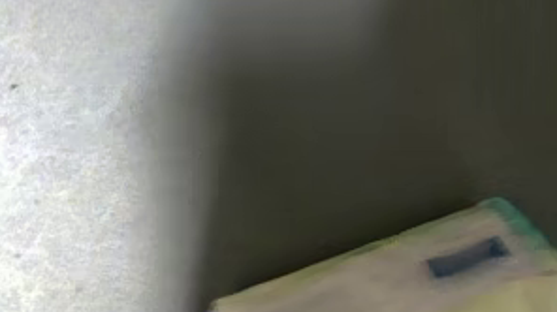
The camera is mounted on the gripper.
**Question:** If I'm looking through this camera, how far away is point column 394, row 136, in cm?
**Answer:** 9.9 centimetres

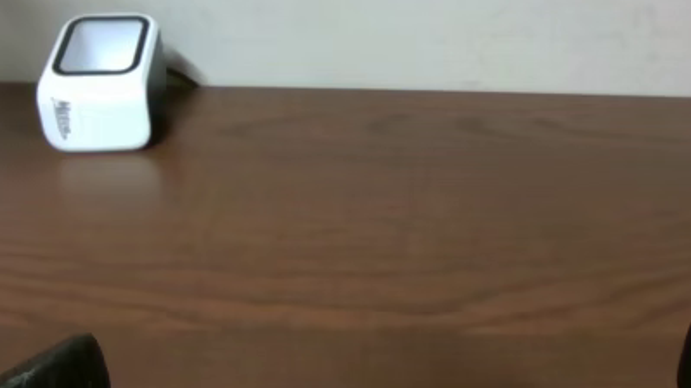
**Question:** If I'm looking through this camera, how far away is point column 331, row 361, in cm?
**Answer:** 30.2 centimetres

